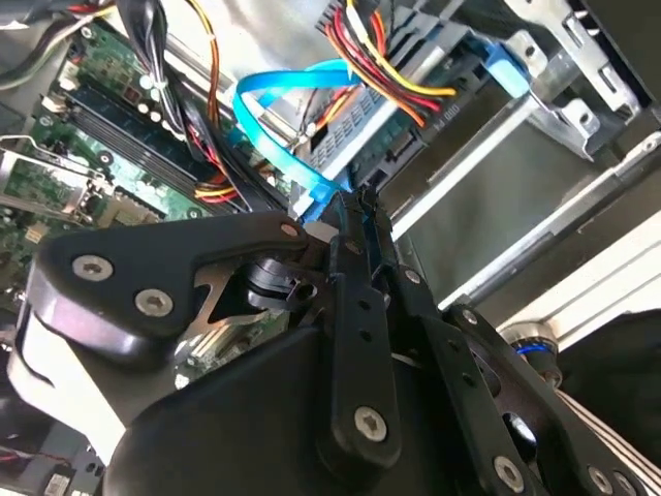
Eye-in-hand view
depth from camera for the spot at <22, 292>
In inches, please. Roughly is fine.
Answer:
~14 in
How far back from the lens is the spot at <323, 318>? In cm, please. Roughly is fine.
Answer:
~9 cm
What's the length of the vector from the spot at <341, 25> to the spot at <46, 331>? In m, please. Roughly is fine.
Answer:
~0.14 m
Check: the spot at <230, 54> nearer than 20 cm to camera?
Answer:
Nope
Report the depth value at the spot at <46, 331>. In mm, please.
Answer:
~66 mm
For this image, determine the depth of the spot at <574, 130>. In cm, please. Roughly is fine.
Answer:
~16 cm
